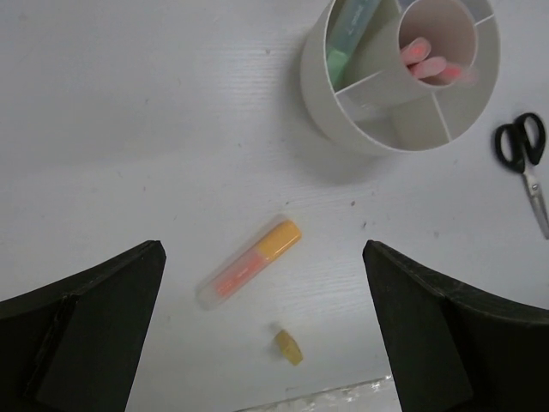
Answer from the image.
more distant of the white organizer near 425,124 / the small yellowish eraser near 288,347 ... The small yellowish eraser.
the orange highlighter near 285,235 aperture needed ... 1 inch.
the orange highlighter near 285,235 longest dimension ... 5 inches.
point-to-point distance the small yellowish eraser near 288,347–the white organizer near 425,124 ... 9 inches.
